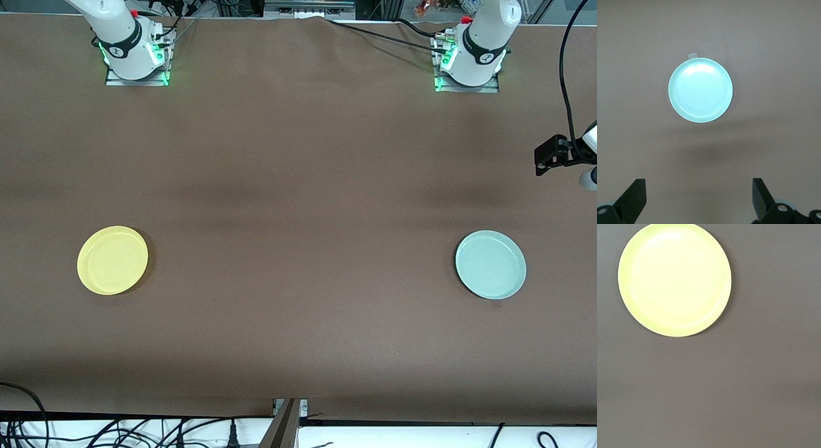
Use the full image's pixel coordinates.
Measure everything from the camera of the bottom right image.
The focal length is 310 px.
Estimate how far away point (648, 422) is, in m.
0.598
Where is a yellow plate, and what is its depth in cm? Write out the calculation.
Pixel: (675, 277)
Edges: (618, 278), (732, 278)
Apparent size = 732 - 618 = 114 px
Physical size ≈ 18.7 cm
Depth = focal length * physical size / apparent size = 310 * 18.7 / 114 = 50.9 cm
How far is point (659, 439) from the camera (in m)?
0.608
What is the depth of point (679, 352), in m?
0.555
